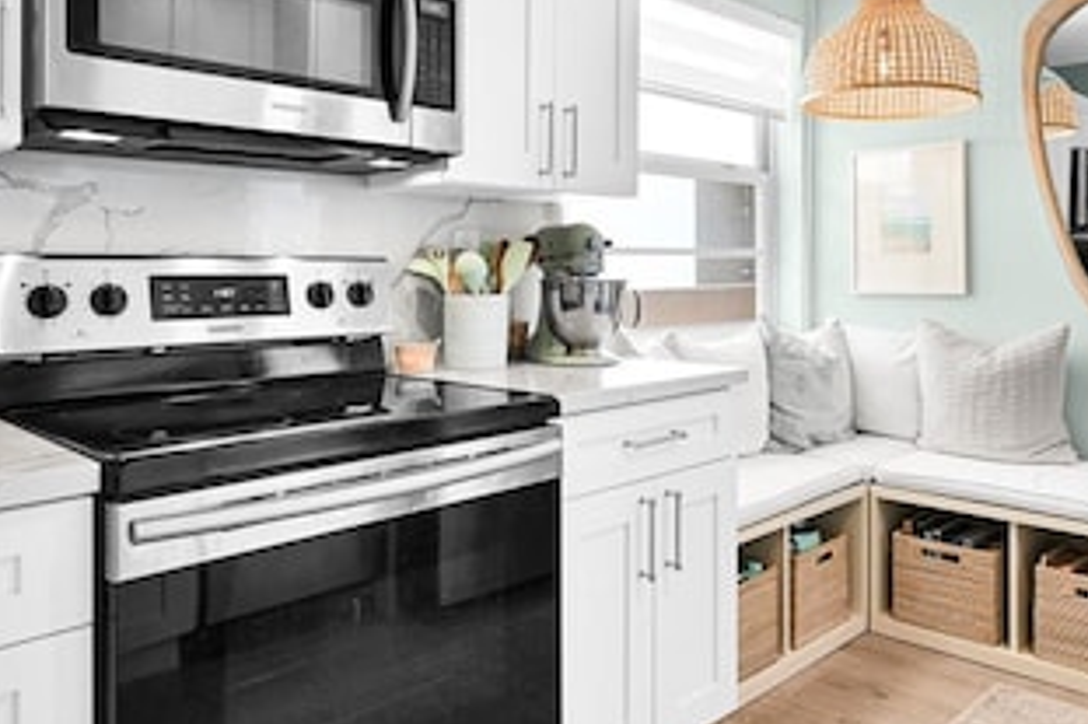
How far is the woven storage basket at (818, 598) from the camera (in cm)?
310.7
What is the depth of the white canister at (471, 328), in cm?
242.6
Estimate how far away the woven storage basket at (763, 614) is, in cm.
286.5
